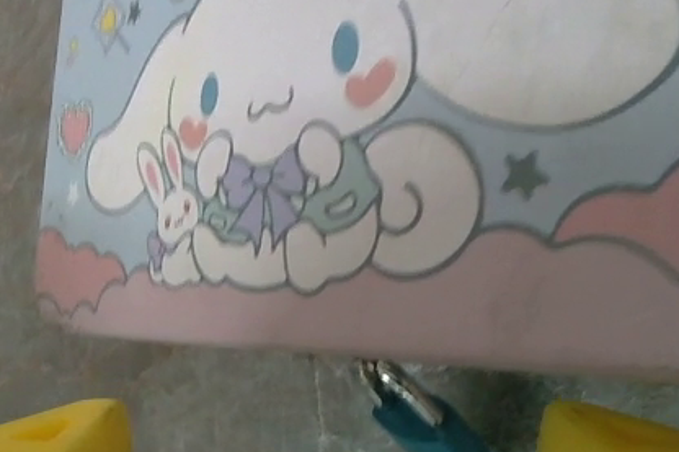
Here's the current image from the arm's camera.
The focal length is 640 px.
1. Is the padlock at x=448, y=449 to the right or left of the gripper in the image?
right
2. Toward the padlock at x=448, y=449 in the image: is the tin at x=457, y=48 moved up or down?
down
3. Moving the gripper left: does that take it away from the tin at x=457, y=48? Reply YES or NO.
YES
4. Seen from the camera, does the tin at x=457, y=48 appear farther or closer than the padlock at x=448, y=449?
closer
